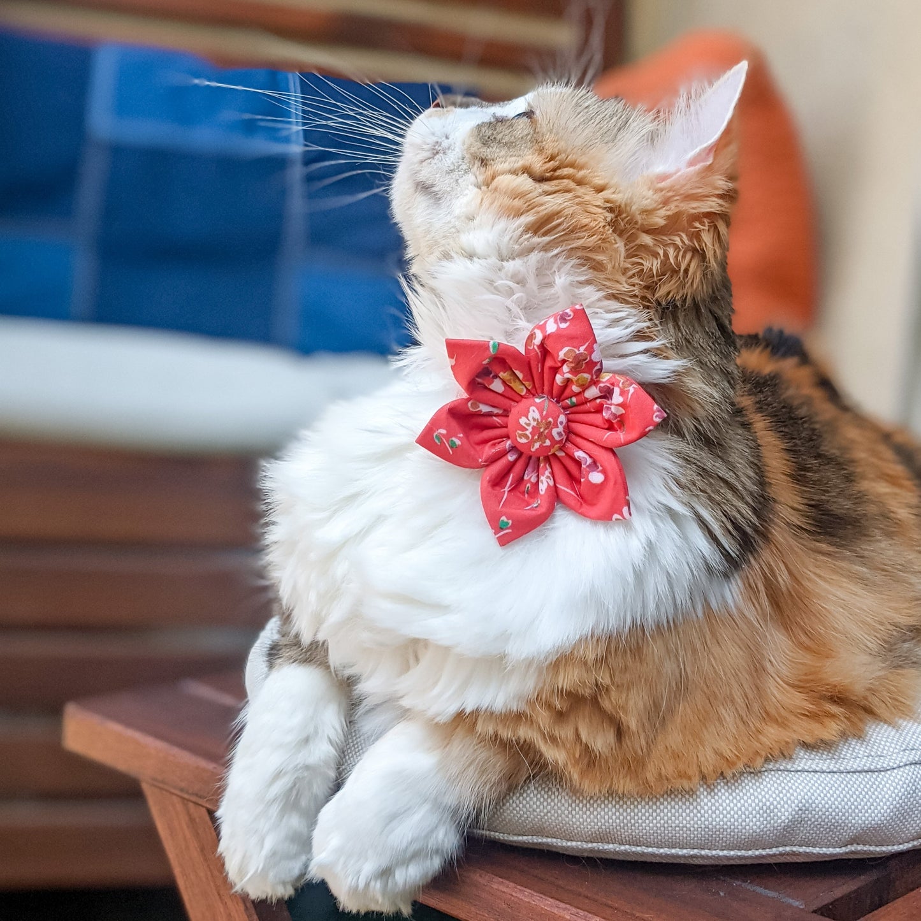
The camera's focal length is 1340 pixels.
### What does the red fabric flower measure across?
about 81 millimetres

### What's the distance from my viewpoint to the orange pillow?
about 917 millimetres

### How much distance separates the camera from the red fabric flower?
about 459 millimetres

